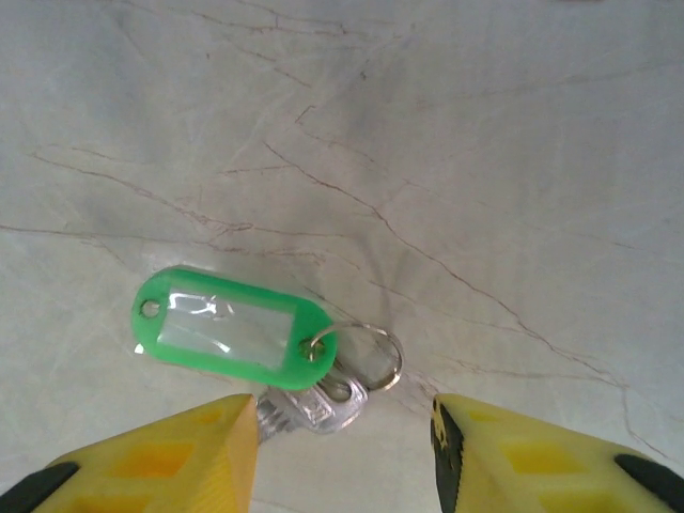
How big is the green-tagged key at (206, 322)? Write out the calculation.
Actual span ≈ 5.0 cm
Edge pixels: (133, 303), (335, 356)
Span in pixels = √((335 - 133)² + (356 - 303)²) = 209 px
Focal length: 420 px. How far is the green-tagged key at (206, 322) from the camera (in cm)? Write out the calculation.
Distance from the camera = focal length × actual span / span in pixels = 420 × 5.0 / 209 = 10.0 cm
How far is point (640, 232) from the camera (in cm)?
9.2
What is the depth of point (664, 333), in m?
0.100
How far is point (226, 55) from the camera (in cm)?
8.3
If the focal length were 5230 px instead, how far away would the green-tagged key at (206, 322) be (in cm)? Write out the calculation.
Distance from the camera = focal length × actual span / span in pixels = 5230 × 5.0 / 209 = 125.1 cm
